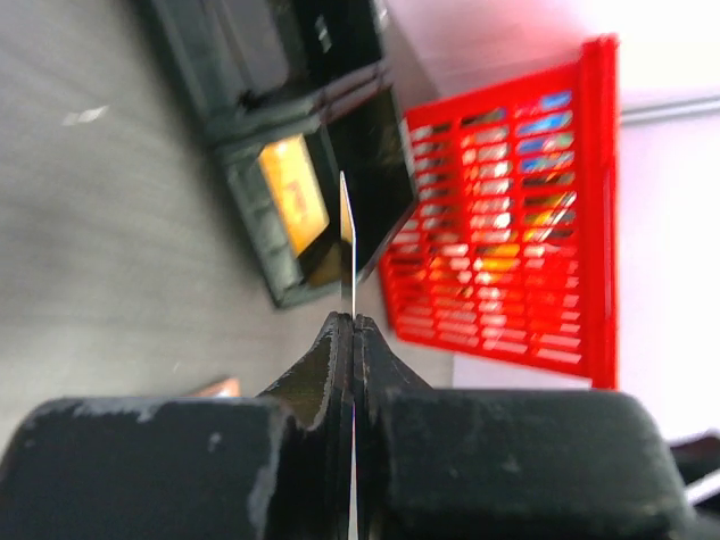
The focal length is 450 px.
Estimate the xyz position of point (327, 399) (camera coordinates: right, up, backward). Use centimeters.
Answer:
(-0.6, -2.3, -7.8)

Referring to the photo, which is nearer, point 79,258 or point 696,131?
point 79,258

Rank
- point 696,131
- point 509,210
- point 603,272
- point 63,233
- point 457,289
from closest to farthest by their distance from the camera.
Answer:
point 63,233, point 603,272, point 509,210, point 457,289, point 696,131

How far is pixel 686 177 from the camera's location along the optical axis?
0.699 m

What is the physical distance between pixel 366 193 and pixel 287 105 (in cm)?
16.7

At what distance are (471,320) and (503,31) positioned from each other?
43.4 centimetres

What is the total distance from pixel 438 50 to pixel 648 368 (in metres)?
0.582

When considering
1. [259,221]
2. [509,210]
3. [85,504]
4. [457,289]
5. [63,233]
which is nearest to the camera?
[85,504]

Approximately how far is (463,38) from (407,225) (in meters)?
0.369

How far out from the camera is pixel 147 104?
0.833 feet

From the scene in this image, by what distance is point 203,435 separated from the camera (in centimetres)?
3.2

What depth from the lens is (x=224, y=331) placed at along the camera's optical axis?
0.992 ft

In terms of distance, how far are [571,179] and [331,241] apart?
0.658 ft

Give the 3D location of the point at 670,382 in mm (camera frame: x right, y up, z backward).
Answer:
(459, -166, -650)

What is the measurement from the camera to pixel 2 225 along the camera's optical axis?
7.51 inches

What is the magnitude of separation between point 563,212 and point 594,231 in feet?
0.094

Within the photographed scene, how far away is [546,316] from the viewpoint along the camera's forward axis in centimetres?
42.1

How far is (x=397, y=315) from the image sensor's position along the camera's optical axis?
0.515 metres

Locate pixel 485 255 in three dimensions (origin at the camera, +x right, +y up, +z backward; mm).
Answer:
(120, 14, -429)

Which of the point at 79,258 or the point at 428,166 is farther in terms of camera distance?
the point at 428,166

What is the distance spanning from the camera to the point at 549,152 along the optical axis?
13.82 inches

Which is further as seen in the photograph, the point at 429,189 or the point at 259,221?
the point at 429,189

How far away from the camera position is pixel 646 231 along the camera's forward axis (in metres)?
0.710
